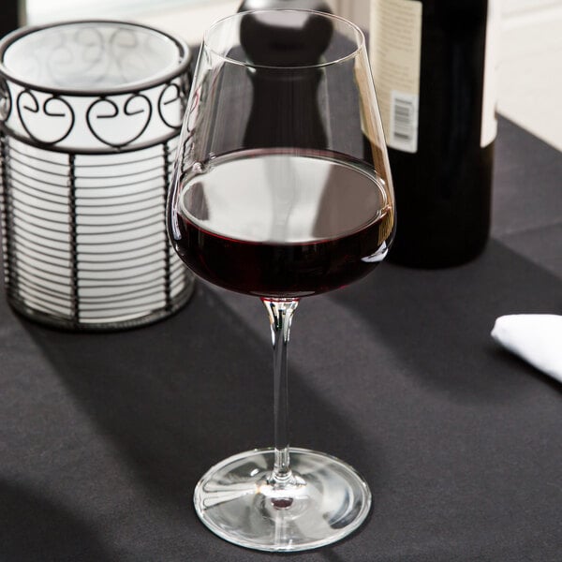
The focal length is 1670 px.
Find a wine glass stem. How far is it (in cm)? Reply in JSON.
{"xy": [281, 383], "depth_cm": 75.8}
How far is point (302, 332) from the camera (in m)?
0.892
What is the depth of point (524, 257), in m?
0.960
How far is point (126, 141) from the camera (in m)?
0.855
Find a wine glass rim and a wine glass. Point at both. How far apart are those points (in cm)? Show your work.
Wine glass rim: at (281, 66), depth: about 69.7 cm
Wine glass: at (280, 234), depth: about 71.0 cm
Offset across the image: about 7.0 cm
Depth offset = 71.0 - 69.7 = 1.3 cm
Straight-line distance = sqrt(offset across the image^2 + depth offset^2) = sqrt(7.0^2 + 1.3^2) = 7.1 cm
